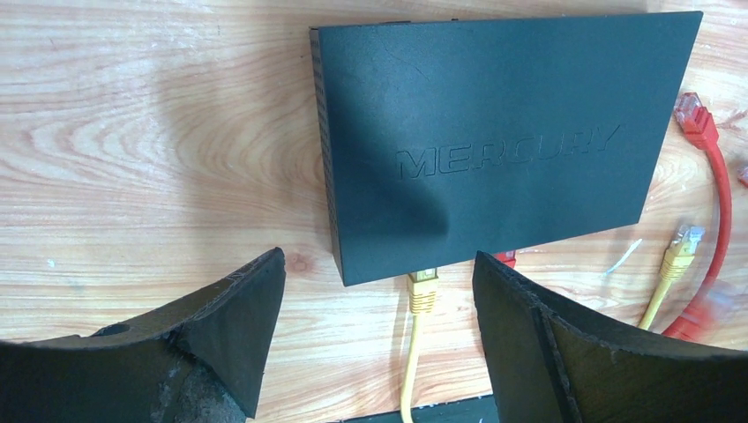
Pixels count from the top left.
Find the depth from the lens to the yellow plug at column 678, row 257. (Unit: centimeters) ~24.8cm
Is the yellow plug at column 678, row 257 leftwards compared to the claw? no
